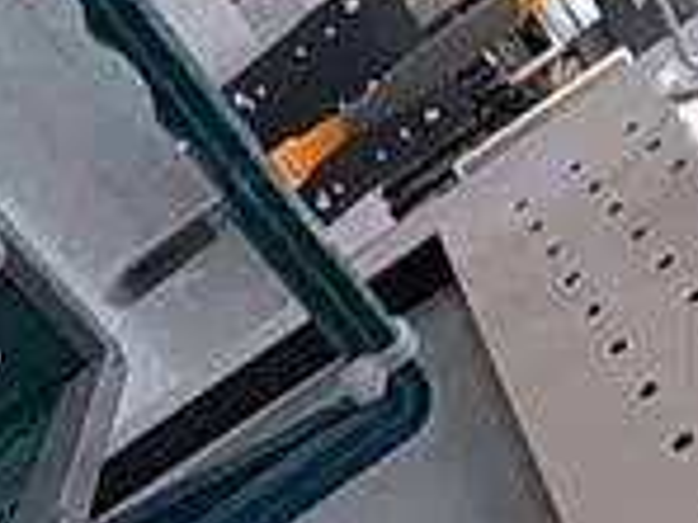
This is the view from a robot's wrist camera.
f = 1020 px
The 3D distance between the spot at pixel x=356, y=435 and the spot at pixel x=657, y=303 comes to 158 mm.
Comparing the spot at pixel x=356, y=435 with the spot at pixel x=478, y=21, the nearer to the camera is the spot at pixel x=356, y=435.
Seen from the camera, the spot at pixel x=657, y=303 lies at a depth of 331 mm.
